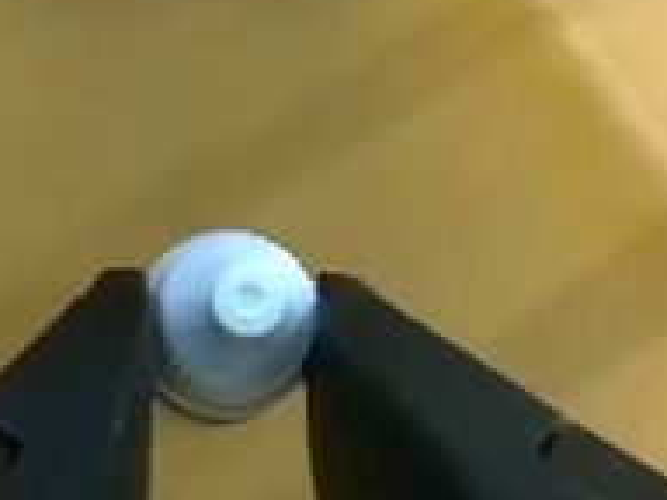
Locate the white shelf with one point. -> I can't answer that: there isn't a white shelf in the photo.
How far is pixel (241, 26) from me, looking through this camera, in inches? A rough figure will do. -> 6 inches
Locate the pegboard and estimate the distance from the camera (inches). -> I can't tell, because I don't see any pegboard.
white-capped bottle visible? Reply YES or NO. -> YES
